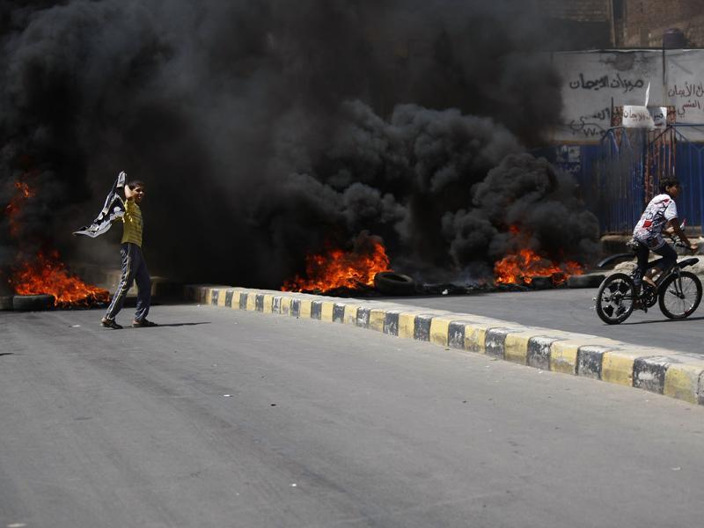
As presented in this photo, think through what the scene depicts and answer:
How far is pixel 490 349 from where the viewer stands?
7301mm

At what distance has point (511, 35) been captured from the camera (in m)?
25.0

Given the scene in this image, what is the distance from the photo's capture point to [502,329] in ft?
24.0

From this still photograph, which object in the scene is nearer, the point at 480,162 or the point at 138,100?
the point at 138,100

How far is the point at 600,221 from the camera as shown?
63.9 feet

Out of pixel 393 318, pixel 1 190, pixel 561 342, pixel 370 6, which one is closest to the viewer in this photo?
pixel 561 342

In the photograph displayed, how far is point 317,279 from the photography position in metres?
17.2

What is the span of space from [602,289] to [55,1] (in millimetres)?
12648

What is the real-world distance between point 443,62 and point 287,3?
556 centimetres

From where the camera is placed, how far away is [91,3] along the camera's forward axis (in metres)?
17.6

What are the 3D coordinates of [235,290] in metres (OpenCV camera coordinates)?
(-1.53, 0.35, 12.92)

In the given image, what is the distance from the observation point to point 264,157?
18.8m

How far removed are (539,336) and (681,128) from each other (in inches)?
752

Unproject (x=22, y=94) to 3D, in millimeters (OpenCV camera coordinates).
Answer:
(-5349, -2750, 15969)

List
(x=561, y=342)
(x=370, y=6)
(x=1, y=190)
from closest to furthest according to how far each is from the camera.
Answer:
(x=561, y=342) < (x=1, y=190) < (x=370, y=6)

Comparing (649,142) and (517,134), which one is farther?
(517,134)

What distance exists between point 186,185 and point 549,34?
1308 centimetres

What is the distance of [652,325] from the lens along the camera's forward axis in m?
9.10

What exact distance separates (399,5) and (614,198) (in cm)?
880

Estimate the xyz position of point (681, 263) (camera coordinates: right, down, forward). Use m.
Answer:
(3.11, 0.00, 9.28)

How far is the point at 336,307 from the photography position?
10.2 m

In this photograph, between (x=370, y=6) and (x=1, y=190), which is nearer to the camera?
(x=1, y=190)

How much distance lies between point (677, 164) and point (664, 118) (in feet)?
26.8
